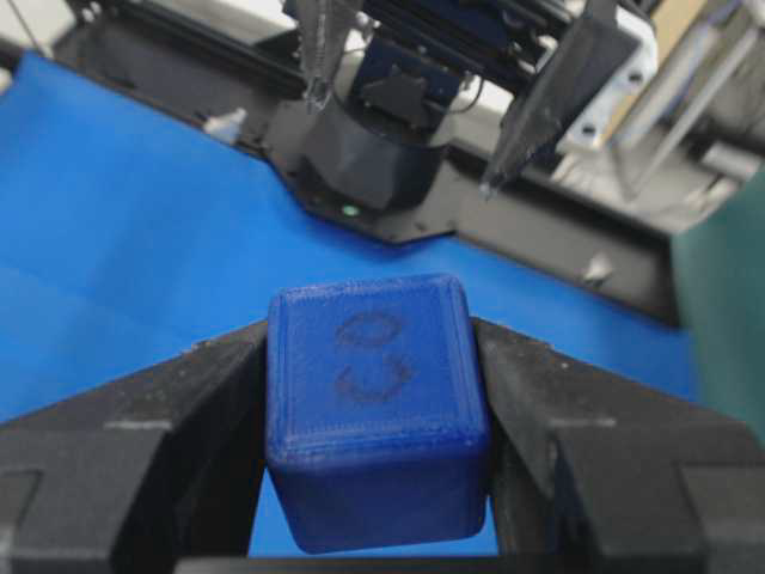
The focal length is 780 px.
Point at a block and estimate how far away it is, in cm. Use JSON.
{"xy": [377, 407], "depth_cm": 12.0}
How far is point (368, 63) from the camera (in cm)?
67.3
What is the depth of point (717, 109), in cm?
290.2
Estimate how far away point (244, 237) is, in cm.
64.5
